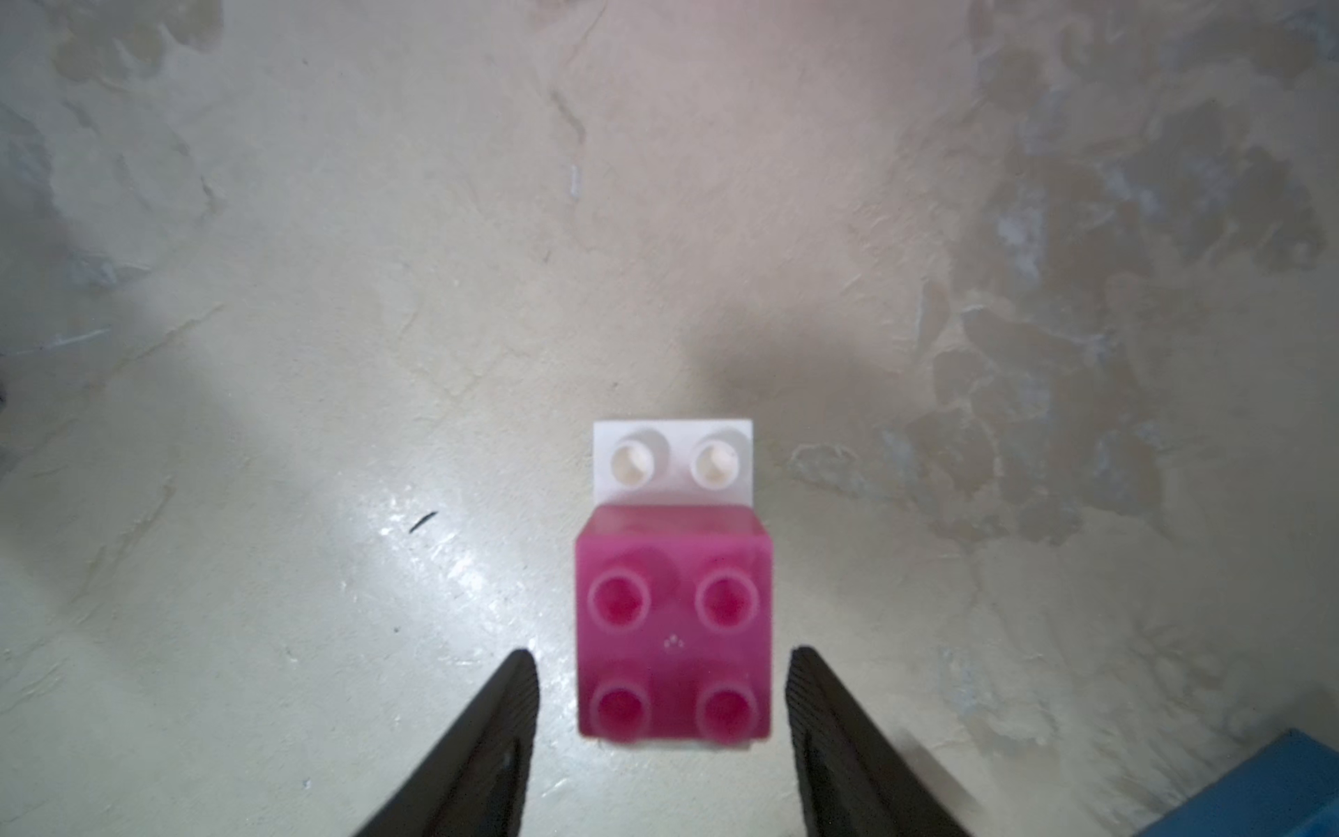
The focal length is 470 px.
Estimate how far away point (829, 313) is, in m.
0.149
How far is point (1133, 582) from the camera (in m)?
0.150
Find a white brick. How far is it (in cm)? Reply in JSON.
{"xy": [674, 457], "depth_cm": 9.1}
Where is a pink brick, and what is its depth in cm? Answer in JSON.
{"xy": [674, 631], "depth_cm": 7.4}
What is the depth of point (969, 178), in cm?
14.7
